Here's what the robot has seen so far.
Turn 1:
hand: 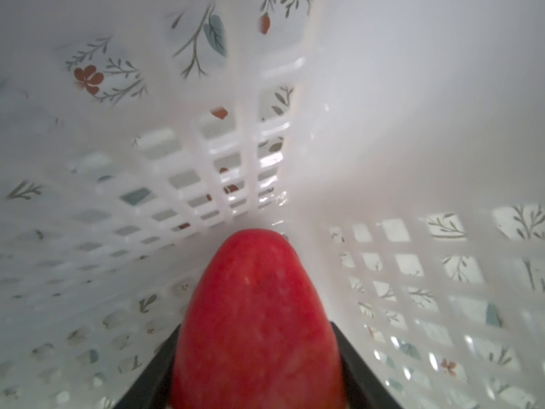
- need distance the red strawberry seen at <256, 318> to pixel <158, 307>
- About 0.059 m apart.
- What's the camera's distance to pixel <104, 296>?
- I'd say 0.096 m.
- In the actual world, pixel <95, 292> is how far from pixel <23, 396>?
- About 0.048 m.
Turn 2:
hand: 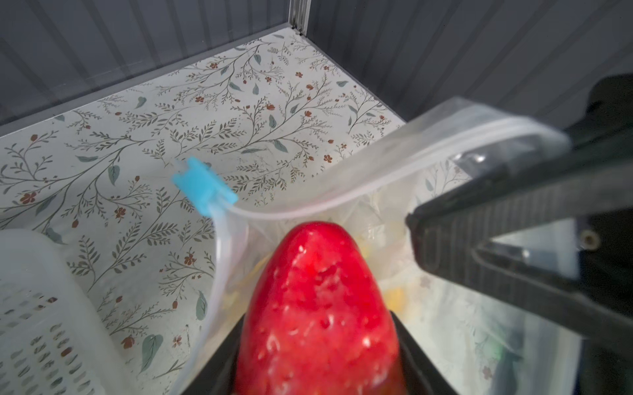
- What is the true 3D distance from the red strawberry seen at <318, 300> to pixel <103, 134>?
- Around 0.443 m, point to point.
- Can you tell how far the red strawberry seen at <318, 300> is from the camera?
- It's roughly 0.070 m from the lens.
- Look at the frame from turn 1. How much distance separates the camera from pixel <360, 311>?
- Somewhere near 0.115 m.
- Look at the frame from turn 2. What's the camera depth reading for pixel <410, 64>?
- About 0.484 m from the camera.
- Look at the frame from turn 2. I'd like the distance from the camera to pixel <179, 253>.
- I'd say 0.293 m.
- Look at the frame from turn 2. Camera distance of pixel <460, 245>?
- Pixel <460, 245> sits about 0.061 m away.
